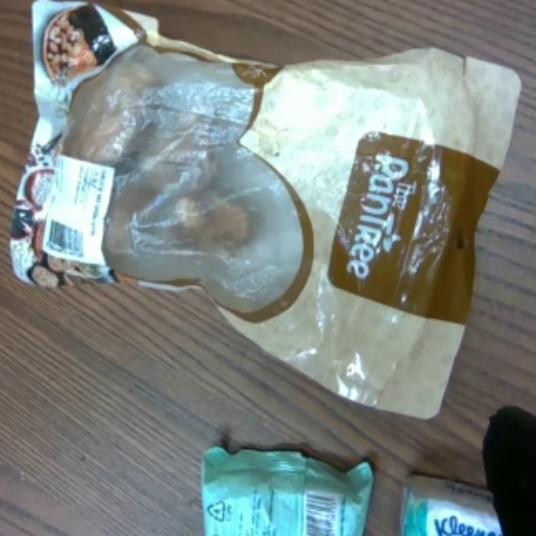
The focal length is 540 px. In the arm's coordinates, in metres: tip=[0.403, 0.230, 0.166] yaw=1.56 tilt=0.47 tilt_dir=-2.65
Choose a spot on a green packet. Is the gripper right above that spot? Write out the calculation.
Green packet: pixel (277, 493)
Going straight down, the gripper lands at: (307, 309)
Gap right in the image ≈ -0.014 m
Gap up in the image ≈ -0.087 m
Image right, in the arm's axes = (cos(yaw), sin(yaw)) = (cos(1.56), sin(1.56)) = (0.011, 1.000)
Image up, in the arm's axes = (-sin(yaw), cos(yaw)) = (-1.000, 0.011)
Move = gap right × image right + gap up × image up = -0.014 × (0.011, 1.000) + (-0.087) × (-1.000, 0.011) = (0.087, -0.015) m
Goal = tip + move = (0.403, 0.230) + (0.087, -0.015) = (0.490, 0.215) m
Length of the move = √(0.087² + (-0.015)²) = 0.088 m
Lined up (within 0.02 m)? 0.088 ≥ 0.02, so no
